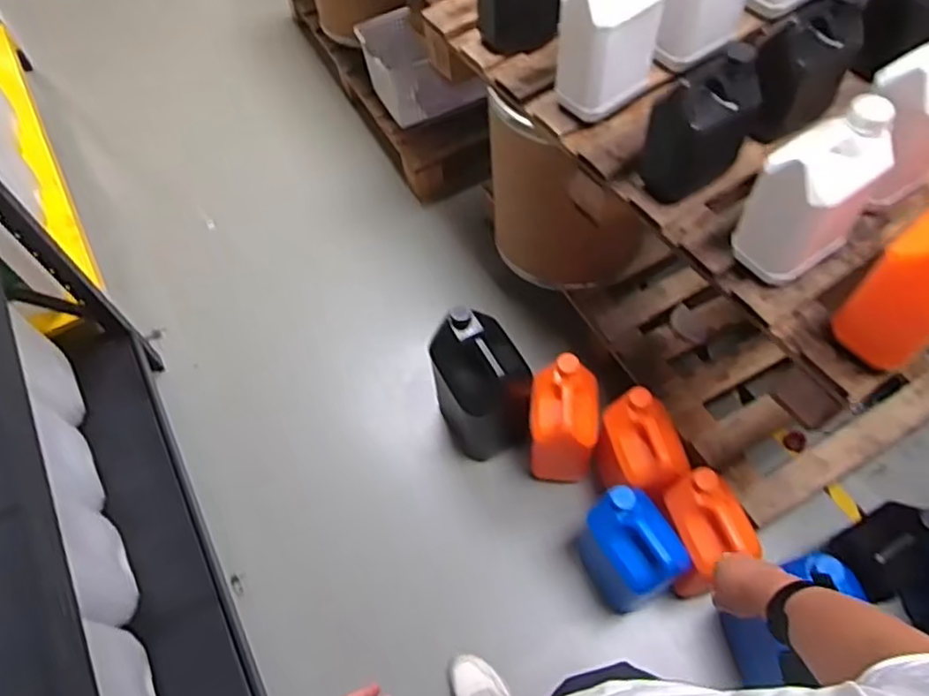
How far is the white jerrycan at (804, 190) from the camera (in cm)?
90.2
